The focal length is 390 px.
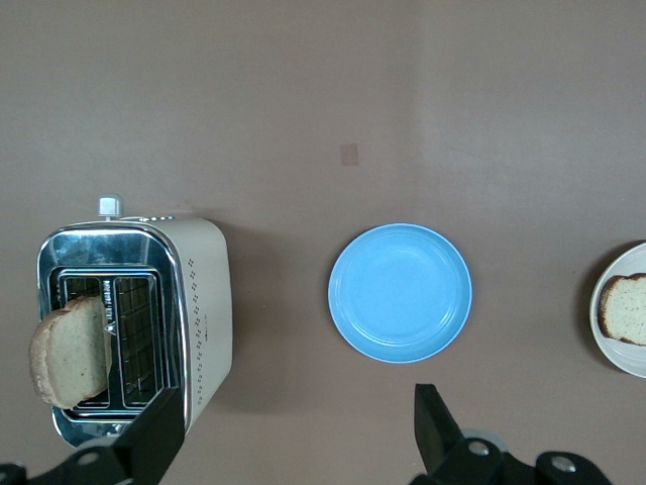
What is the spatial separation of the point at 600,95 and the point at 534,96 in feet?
0.285

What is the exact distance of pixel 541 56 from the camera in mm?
520

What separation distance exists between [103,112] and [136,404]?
40.3 centimetres

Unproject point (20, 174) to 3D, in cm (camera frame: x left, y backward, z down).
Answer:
(44.9, -56.9, -10.6)

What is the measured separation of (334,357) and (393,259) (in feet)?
0.558

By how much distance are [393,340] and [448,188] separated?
22.9 centimetres

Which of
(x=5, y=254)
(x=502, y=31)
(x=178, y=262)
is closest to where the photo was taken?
(x=178, y=262)

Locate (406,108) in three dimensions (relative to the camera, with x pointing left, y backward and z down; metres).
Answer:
(-0.110, -0.536, -0.190)

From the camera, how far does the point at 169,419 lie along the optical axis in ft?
0.445

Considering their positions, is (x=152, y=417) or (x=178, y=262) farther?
(x=178, y=262)

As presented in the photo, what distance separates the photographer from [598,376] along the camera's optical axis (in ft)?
1.856

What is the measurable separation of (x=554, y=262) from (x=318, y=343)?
1.172ft

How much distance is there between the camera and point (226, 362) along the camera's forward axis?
1.760 ft

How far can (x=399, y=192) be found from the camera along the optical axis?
549 millimetres

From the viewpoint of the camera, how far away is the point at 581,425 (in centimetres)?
57.5

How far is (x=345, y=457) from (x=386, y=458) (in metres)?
0.062

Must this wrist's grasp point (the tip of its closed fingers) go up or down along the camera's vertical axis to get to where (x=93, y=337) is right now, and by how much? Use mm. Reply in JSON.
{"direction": "down", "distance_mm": 33}

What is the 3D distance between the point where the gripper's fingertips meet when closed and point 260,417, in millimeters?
485

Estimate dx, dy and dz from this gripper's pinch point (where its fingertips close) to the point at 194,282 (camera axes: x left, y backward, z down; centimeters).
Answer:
(13.4, -26.2, -2.3)

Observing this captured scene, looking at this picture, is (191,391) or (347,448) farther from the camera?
(347,448)

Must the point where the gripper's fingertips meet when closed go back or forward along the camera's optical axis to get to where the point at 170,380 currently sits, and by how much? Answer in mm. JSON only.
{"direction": "forward", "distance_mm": 244}

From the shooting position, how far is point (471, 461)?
99 millimetres

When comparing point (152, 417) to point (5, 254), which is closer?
point (152, 417)

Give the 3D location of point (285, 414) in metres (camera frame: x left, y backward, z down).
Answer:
(0.063, -0.594, 0.256)

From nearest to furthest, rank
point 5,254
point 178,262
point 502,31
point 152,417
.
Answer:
point 152,417, point 178,262, point 502,31, point 5,254

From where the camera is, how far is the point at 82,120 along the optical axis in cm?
55.7

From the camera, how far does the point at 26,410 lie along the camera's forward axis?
0.612 meters
